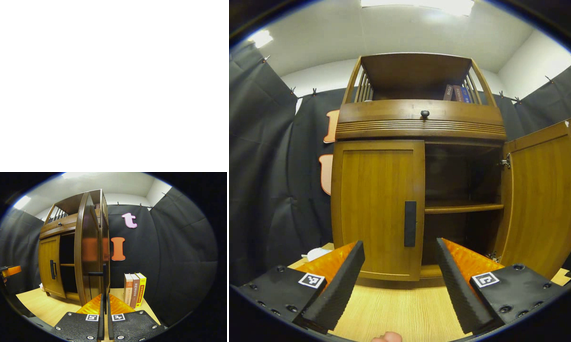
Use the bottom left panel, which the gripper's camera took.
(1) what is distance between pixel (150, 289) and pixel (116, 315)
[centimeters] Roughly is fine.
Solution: 106 cm
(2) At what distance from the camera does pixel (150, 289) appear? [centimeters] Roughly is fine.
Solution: 88 cm
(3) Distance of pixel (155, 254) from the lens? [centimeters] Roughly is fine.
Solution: 90 cm
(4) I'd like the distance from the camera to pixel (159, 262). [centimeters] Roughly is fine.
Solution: 89 cm
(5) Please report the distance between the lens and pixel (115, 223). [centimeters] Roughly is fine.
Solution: 94 cm
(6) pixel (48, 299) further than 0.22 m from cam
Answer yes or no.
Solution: yes
